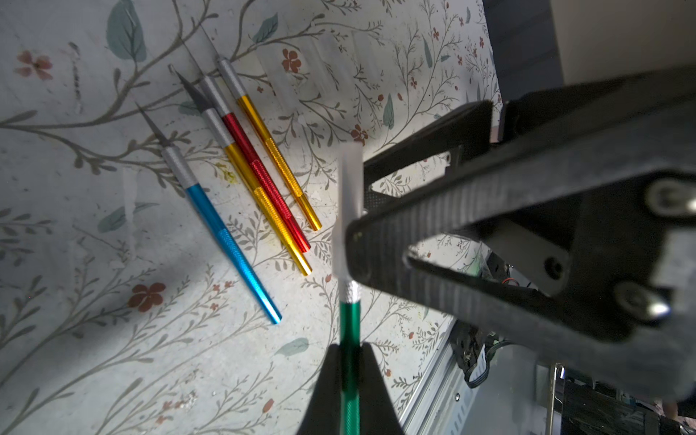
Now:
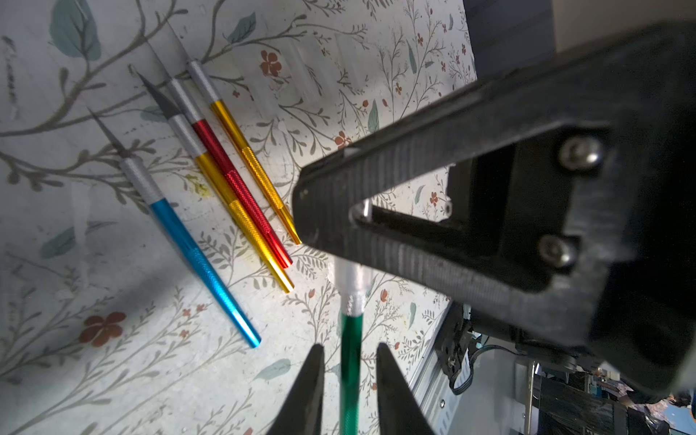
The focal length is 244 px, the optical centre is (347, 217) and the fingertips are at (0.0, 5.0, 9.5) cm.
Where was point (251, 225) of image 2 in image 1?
[273, 211]
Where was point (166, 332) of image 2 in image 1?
[199, 304]
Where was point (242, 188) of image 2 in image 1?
[265, 176]
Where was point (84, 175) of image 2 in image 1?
[132, 162]
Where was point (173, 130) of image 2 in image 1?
[206, 122]
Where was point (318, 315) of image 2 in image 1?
[334, 299]
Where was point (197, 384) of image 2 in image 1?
[225, 353]
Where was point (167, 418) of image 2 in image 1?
[199, 381]
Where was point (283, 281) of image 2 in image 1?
[302, 265]
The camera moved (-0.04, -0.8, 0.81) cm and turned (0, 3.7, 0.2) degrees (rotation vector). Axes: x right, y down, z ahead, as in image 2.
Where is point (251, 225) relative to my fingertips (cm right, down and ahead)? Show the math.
In image 1: (273, 211)
Lens distortion: small
Without the rotation = (273, 211) rotated by (0, -3.7, -0.2) degrees = (255, 211)
Parallax in y = 211 − 225 = -14 px
Pixels from centre = 211 − 217 = -6 px
Depth = (focal length × move down − pixels from centre × move ahead) ÷ parallax = (244 × (-0.8) − (-6) × 0.81) ÷ (-14) = (-195.2 − (-4.86)) ÷ (-14) = -190.34 ÷ (-14) = 13.6 cm
Right of the camera = (x − centre x) × depth ÷ focal length = (251 − 347) × 13.6 ÷ 244 = -5.4 cm
Down from the camera = (y − centre y) × depth ÷ focal length = (225 − 217) × 13.6 ÷ 244 = 0.4 cm
From the fingertips = (right, down, depth) − fingertips = (-5.4, 0.4, 13.6) − (0.0, 5.0, 9.5) = (-5.4, -4.6, 4.1) cm
Is that point where the fingertips would close? no
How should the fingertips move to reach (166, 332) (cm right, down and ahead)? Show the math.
In image 1: (199, 304)
Lens distortion: small
Without the rotation = (199, 304) rotated by (0, -3.7, -0.2) degrees = (177, 308)
Parallax in y = 308 − 332 = -24 px
Pixels from centre = 308 − 217 = 91 px
Depth = (focal length × move down − pixels from centre × move ahead) ÷ parallax = (244 × (-0.8) − 91 × 0.81) ÷ (-24) = (-195.2 − 73.71) ÷ (-24) = -268.91 ÷ (-24) = 11.2 cm
Right of the camera ≈ -8.3 cm
Down from the camera ≈ 4.9 cm
From the fingertips = (right, down, depth) − fingertips = (-8.3, 4.9, 11.2) − (0.0, 5.0, 9.5) = (-8.3, -0.1, 1.7) cm
Is that point where the fingertips would close? no
